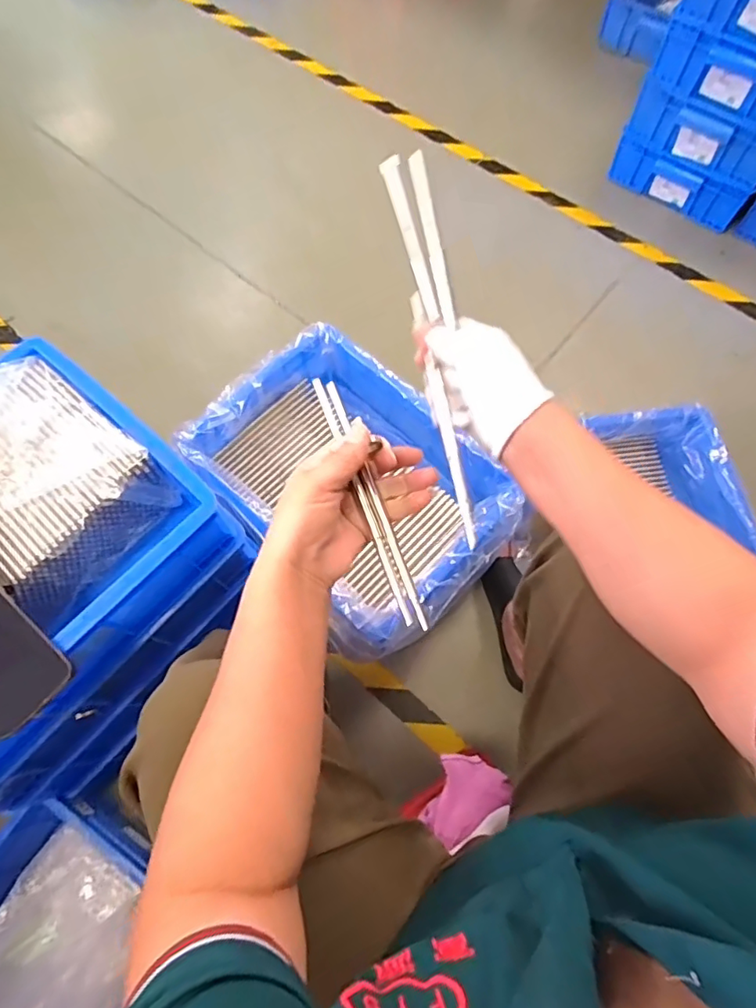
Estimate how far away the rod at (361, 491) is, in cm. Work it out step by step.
Edge pixels: (320, 381), (413, 621)
Real span ≈ 20.4 cm
Span in pixels = √((413 - 320)² + (621 - 381)²) = 257 px
Focal length ≈ 530 px
Depth = focal length · real span / span in pixels = 530 · 20.4 / 257 = 42.1 cm
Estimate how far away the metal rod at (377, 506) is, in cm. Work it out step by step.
Edge pixels: (329, 382), (423, 631)
Real span ≈ 20.9 cm
Span in pixels = √((423 - 329)² + (631 - 382)²) = 266 px
Depth = focal length · real span / span in pixels = 530 · 20.9 / 266 = 41.6 cm
